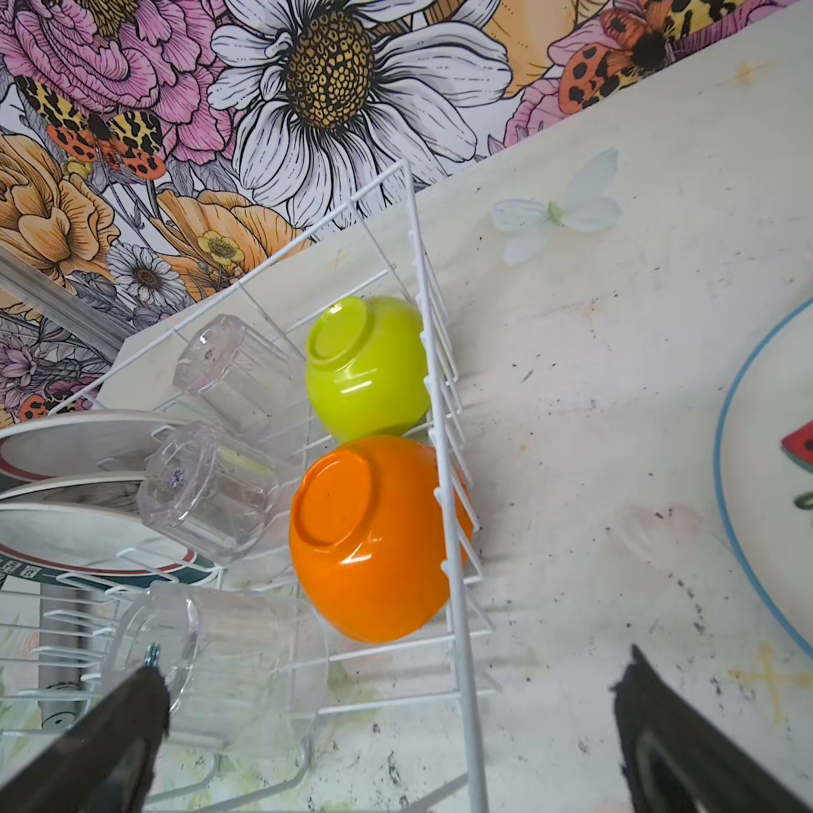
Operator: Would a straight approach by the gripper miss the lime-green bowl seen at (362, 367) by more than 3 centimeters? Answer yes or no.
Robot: No
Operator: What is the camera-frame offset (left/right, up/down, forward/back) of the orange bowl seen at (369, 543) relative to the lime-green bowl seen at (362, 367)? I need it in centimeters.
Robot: right 0.7, down 9.0, back 7.0
